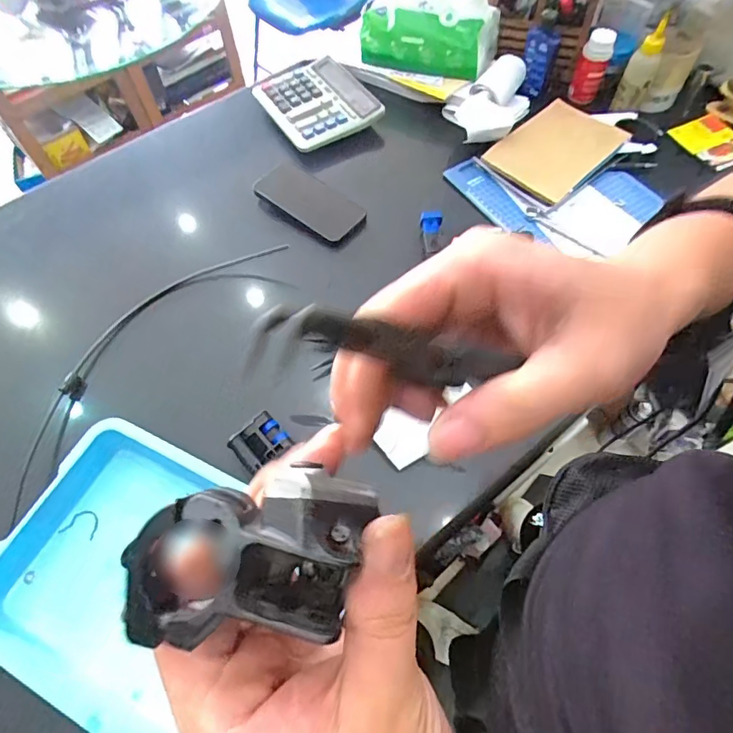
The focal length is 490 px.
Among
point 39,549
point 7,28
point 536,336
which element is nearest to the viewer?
point 536,336

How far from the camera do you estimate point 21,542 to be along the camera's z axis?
1.601 feet

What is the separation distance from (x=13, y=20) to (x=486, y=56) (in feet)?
5.390

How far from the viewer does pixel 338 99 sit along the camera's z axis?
2.592 ft

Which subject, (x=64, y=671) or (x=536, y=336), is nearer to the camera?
(x=536, y=336)

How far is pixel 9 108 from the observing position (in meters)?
1.545

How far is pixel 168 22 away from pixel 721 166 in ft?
6.105

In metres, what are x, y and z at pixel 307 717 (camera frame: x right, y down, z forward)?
(-0.017, 0.100, 0.141)

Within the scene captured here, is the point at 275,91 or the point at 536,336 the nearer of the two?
the point at 536,336

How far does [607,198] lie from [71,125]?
1698 mm

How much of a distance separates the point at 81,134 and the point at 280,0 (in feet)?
2.770

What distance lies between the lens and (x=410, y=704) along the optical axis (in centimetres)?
14.6

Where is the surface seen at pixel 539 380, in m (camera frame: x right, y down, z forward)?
(0.054, 0.004, 0.155)

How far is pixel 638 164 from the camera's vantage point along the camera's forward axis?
750 millimetres

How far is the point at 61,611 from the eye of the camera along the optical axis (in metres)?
0.504

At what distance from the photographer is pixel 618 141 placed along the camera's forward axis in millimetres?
786

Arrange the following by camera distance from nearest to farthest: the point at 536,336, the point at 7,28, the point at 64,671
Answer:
the point at 536,336, the point at 64,671, the point at 7,28

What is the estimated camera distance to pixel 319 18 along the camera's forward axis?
192.3 centimetres

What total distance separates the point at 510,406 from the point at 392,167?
0.668 meters

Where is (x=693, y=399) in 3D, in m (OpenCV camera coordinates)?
(0.169, 0.017, 0.255)

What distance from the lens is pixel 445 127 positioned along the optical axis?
0.792 metres

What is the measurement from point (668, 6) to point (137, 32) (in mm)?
1760

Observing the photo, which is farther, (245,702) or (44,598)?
(44,598)
